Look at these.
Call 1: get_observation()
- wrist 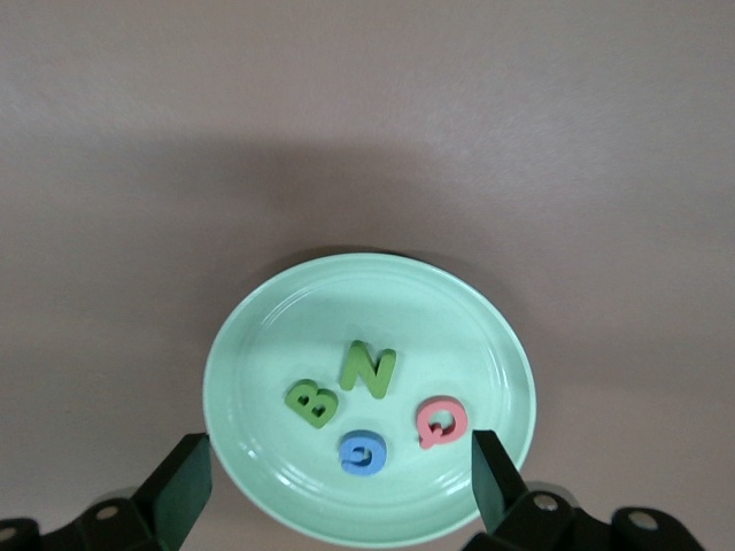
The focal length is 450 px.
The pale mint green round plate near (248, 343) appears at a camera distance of 27.1 cm.
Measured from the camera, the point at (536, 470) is 29.7 cm away.
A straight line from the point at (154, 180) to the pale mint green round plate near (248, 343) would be 11.2 cm long.
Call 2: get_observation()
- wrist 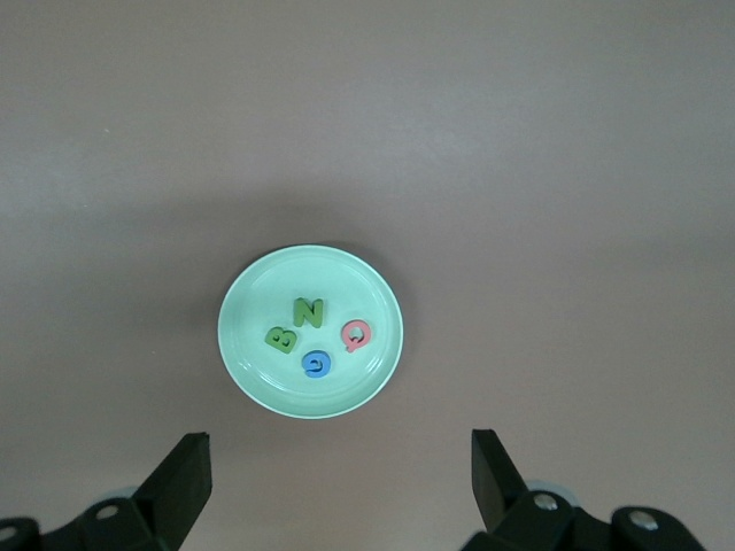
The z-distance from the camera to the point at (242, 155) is 45.7 cm.
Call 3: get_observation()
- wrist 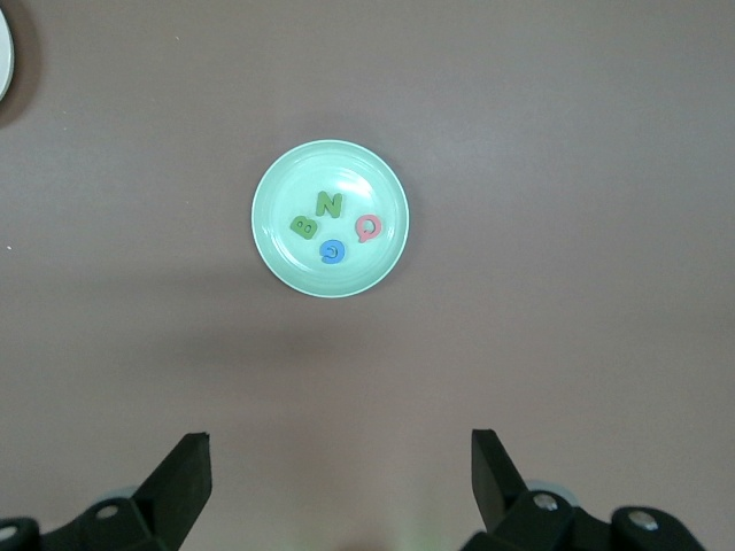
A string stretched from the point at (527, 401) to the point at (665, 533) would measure 57.7 cm.
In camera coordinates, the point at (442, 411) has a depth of 63.0 cm.
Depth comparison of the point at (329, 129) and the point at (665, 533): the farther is the point at (329, 129).
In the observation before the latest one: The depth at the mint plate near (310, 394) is 51.0 cm.
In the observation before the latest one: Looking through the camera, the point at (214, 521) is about 55.3 cm away.
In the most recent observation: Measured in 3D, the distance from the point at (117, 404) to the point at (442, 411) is 46.0 cm.
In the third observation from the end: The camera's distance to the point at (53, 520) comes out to 33.5 cm.
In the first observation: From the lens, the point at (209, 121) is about 25.1 cm away.
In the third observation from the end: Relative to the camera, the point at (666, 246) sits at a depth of 25.4 cm.
